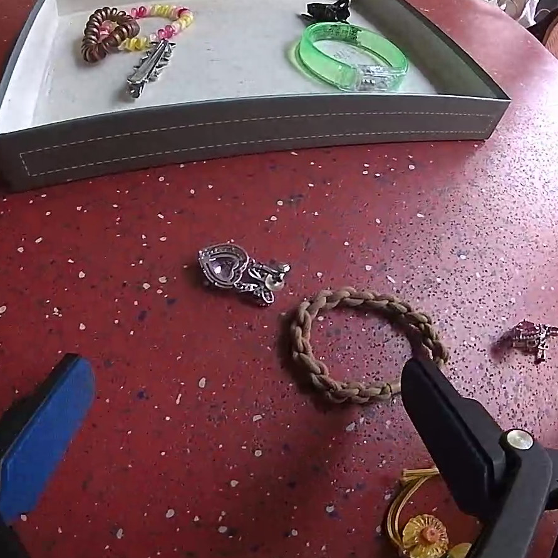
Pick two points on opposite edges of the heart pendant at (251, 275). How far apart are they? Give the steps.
Actual size ≈ 3.3 cm
Edge pixels: (197, 256), (281, 287)
Apparent size = √((281 - 197)² + (287 - 256)²) = 90 px
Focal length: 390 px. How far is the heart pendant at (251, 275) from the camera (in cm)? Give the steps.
Depth = focal length · actual size / apparent size = 390 · 3.3 / 90 = 14.3 cm
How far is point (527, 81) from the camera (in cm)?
29.6
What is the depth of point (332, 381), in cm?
12.4
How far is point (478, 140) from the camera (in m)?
0.218
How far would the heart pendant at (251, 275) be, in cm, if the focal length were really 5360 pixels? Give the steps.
Depth = focal length · actual size / apparent size = 5360 · 3.3 / 90 = 196.5 cm
